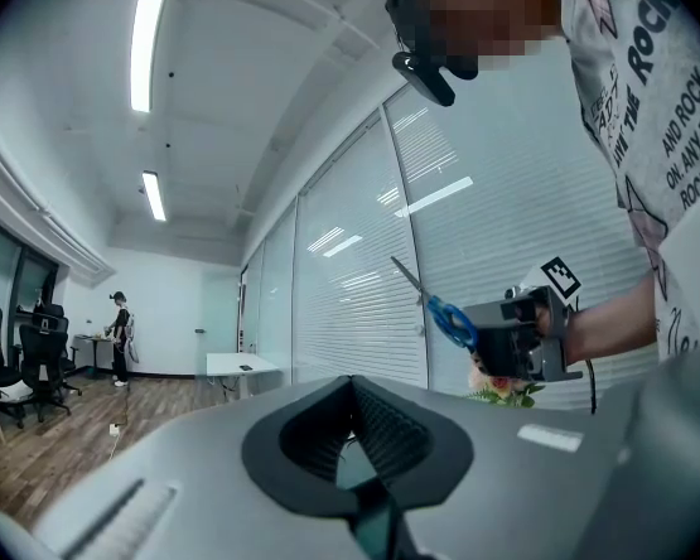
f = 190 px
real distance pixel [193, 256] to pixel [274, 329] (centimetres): 344.3
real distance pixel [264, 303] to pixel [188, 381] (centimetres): 294.5
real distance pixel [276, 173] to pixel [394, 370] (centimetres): 329.1
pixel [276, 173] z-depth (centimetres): 280.2
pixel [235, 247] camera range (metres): 4.230
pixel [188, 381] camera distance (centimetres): 289.4
